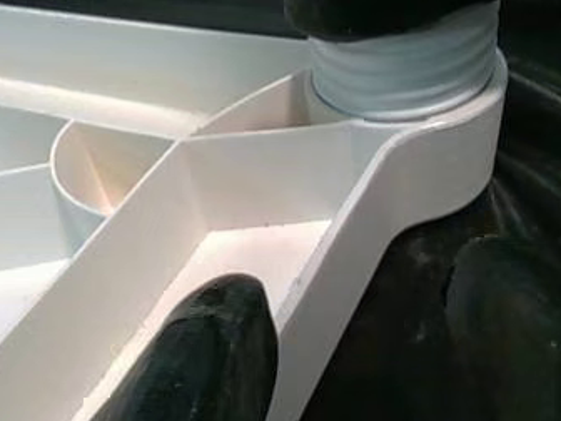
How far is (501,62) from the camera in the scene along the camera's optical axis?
6.58 inches

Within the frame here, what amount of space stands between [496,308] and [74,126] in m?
0.127

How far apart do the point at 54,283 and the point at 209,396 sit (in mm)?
75

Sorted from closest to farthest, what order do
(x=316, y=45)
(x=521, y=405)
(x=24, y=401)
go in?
(x=521, y=405) → (x=24, y=401) → (x=316, y=45)

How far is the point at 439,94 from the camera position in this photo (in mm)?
155

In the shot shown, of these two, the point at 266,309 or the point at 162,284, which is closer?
the point at 266,309

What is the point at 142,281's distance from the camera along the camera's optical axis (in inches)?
6.08

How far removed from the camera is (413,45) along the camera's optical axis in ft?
0.481

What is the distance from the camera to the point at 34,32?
0.231m

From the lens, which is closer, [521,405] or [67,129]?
[521,405]

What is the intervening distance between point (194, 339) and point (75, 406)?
73 millimetres

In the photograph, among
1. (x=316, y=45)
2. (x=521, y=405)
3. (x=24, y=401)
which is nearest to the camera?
(x=521, y=405)

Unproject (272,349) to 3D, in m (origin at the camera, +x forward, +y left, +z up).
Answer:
(0.095, 0.001, -0.019)

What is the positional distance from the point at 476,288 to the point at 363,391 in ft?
0.197

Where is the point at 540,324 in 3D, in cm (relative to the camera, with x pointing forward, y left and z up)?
(7.4, -2.8, -1.2)

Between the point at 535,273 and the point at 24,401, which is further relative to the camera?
the point at 24,401

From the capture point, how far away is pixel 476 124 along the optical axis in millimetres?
161

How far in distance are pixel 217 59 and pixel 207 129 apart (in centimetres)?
4.3

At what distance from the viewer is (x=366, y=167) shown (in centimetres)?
16.5

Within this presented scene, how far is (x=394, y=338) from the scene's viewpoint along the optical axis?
15.3cm

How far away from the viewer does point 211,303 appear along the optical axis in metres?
0.086

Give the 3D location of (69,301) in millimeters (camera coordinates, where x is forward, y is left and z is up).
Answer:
(136, 42, -18)

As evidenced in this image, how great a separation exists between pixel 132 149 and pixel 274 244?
45 mm
